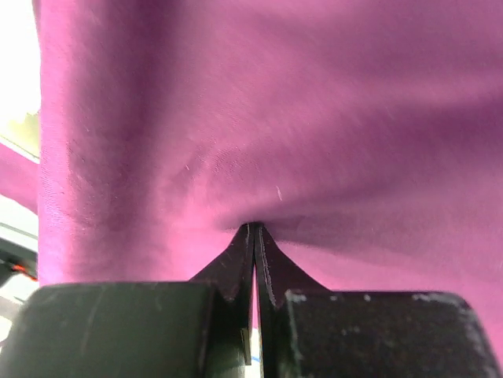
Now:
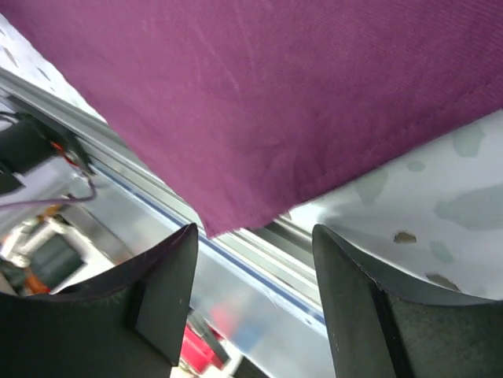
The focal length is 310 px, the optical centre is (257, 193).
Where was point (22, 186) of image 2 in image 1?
out of view
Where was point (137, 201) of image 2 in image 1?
hidden
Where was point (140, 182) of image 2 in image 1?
hidden
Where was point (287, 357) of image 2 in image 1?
out of view
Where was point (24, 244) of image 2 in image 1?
out of view
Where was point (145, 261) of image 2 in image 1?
on the gripper
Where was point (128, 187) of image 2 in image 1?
hidden
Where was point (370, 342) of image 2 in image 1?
on the gripper
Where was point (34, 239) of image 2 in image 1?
out of view
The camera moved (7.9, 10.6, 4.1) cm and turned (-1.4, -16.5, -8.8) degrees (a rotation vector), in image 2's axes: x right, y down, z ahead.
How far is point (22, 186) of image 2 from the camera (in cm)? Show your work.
In image 1: out of view, so can't triangulate
Depth ≈ 41.2 cm
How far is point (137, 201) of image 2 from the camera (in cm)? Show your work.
In image 1: hidden, so can't triangulate
Depth ≈ 35.7 cm
